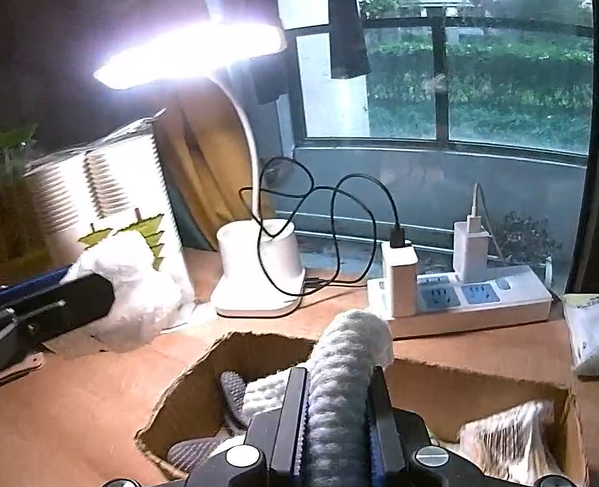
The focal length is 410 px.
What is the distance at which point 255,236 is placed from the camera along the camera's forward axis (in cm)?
45.2

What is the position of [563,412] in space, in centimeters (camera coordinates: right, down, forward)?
(16.9, 10.7, 20.3)

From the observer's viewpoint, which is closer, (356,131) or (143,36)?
(143,36)

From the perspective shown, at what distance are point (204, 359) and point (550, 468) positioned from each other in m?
0.245

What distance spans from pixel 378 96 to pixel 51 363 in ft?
1.724

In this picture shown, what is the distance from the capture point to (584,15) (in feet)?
1.096

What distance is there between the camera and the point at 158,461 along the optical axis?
0.204 metres

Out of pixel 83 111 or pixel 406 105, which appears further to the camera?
pixel 406 105

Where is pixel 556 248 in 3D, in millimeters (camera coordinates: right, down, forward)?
(355, 2, 483)

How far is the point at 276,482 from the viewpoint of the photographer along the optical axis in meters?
0.072

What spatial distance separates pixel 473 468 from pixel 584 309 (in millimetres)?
354

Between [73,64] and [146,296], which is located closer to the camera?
[146,296]

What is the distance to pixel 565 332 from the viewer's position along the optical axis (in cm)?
33.3

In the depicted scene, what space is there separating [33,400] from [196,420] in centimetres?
22.2

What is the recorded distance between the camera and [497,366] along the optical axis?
319 mm

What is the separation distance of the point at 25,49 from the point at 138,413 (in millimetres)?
484

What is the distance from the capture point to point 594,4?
1.028 ft

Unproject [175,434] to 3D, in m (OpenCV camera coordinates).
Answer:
(-0.089, 0.130, 0.251)

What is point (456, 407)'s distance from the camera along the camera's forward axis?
244mm

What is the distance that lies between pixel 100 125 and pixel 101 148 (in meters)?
0.119

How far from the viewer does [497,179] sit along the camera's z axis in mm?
486

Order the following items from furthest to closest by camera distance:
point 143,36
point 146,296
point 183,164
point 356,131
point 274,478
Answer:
1. point 356,131
2. point 183,164
3. point 143,36
4. point 146,296
5. point 274,478

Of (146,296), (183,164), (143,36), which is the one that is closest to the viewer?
(146,296)
